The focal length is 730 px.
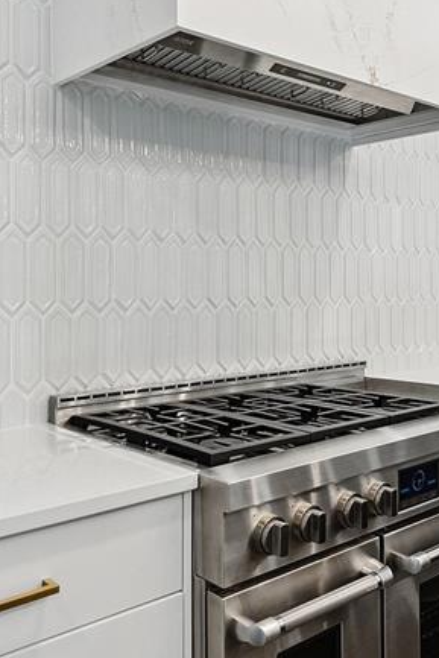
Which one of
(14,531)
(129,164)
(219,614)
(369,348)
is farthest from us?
(369,348)

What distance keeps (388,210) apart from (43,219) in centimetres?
140

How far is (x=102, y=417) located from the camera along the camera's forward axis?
1792 millimetres

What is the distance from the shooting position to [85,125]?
1823 millimetres

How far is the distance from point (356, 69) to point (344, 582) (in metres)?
1.15

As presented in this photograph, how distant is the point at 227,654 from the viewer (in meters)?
1.33

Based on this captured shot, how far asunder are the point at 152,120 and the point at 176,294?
0.47 meters

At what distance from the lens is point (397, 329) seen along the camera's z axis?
2708 mm

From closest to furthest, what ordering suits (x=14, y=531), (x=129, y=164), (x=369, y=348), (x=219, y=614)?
(x=14, y=531)
(x=219, y=614)
(x=129, y=164)
(x=369, y=348)

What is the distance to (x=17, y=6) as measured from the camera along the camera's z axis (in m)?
1.70

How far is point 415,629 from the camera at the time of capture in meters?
1.69

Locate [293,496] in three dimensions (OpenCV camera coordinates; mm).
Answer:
(142, 315, 1413)

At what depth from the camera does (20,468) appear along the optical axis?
54.4 inches

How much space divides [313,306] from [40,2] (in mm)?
1214

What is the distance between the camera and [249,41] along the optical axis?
1484mm

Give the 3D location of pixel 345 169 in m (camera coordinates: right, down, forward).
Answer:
(0.44, -0.55, 2.49)

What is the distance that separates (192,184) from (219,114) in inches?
9.1

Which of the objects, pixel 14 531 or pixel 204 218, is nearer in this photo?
pixel 14 531

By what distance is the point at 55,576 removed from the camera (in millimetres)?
1176

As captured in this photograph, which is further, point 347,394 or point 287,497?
point 347,394

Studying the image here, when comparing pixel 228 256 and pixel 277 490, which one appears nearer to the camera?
pixel 277 490

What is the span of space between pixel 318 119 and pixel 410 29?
1.56 feet

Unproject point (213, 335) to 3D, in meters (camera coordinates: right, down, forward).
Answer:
(-0.02, 0.02, 2.10)
